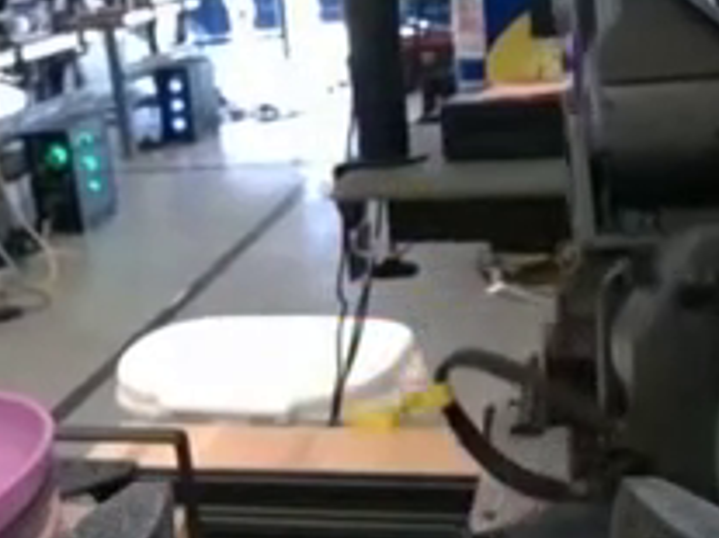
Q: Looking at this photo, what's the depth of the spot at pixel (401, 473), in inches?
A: 29.0
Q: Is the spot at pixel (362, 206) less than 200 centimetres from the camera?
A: Yes.
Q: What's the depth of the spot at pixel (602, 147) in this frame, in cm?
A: 39.3
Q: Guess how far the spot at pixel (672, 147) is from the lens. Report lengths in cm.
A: 38.9
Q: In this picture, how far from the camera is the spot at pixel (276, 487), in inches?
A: 28.9
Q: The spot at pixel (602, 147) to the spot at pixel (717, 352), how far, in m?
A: 0.093
